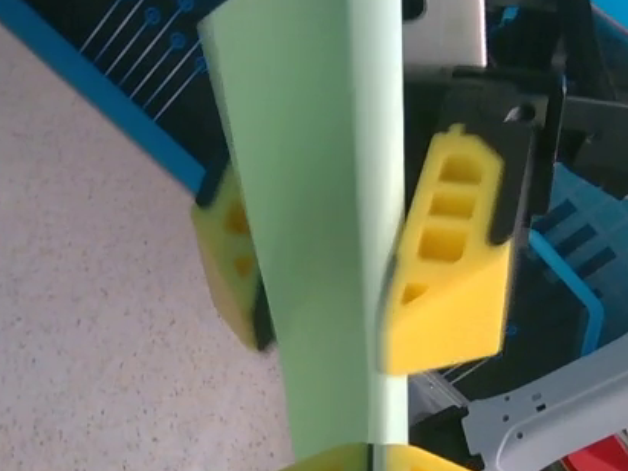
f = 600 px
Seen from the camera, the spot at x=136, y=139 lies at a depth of sixty-nine centimetres.
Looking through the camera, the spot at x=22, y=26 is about sixty-nine centimetres away.
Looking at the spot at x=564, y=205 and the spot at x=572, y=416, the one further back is the spot at x=564, y=205.
